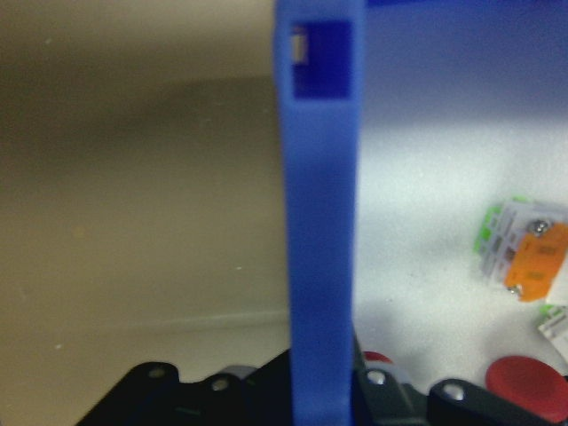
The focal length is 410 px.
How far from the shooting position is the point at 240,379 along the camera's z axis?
11.2 cm

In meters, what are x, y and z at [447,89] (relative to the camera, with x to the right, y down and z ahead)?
(0.065, -0.050, 0.166)

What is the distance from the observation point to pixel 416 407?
0.098 metres

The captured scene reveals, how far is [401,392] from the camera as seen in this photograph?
10.2 cm

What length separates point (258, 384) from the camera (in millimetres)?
111

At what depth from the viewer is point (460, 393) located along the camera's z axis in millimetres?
103

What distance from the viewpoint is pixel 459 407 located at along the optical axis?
98 mm

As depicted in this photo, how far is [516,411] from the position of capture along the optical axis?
3.82 inches

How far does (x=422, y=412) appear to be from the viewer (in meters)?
0.096

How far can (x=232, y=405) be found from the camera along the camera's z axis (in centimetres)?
10.1
